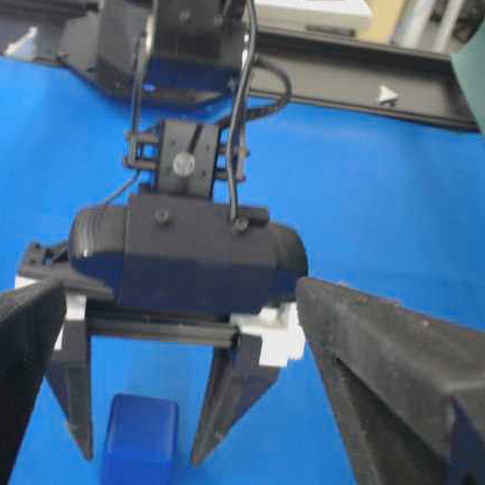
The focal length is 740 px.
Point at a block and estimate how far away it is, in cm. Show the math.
Position in the image: (138, 442)
Edges: (105, 440), (176, 451)
Apparent size = sqrt((176 - 105)^2 + (451 - 440)^2) = 72 px
Actual size ≈ 3.8 cm
Distance from the camera = focal length * actual size / apparent size = 740 * 3.8 / 72 = 39.1 cm
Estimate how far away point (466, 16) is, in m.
2.32
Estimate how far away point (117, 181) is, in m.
0.62
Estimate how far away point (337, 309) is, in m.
0.12
